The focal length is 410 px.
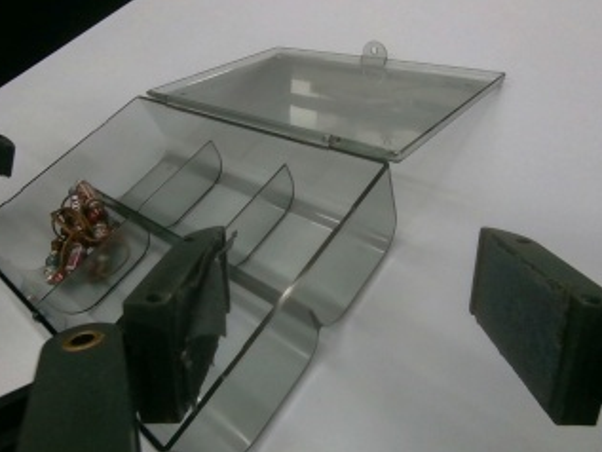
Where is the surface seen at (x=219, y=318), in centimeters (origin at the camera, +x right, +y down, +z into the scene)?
(-1.7, 1.9, 8.7)

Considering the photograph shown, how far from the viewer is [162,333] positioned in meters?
0.068

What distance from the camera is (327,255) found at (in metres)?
0.148

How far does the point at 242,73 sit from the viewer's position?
1.092 feet

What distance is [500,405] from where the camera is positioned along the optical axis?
0.141 metres

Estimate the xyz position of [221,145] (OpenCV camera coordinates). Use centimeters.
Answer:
(-4.6, -4.7, 24.0)

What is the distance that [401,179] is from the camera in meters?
0.217

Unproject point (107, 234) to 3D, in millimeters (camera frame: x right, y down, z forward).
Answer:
(-105, 5, 227)

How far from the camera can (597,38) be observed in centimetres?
24.3

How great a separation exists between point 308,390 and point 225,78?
260mm

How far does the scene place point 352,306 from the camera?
0.180m

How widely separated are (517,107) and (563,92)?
26 mm

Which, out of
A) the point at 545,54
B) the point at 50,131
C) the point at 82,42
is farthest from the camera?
the point at 82,42

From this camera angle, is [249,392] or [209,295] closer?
[209,295]

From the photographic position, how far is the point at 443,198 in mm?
202

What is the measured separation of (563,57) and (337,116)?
139mm

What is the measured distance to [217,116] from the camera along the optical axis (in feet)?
0.732

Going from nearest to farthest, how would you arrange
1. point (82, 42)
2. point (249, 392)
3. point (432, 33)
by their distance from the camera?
1. point (249, 392)
2. point (432, 33)
3. point (82, 42)

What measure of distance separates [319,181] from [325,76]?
0.121 meters

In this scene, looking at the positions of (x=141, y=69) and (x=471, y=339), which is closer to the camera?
(x=471, y=339)

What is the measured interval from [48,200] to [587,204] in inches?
10.96

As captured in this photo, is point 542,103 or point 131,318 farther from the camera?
point 542,103

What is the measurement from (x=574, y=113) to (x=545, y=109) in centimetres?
1.4
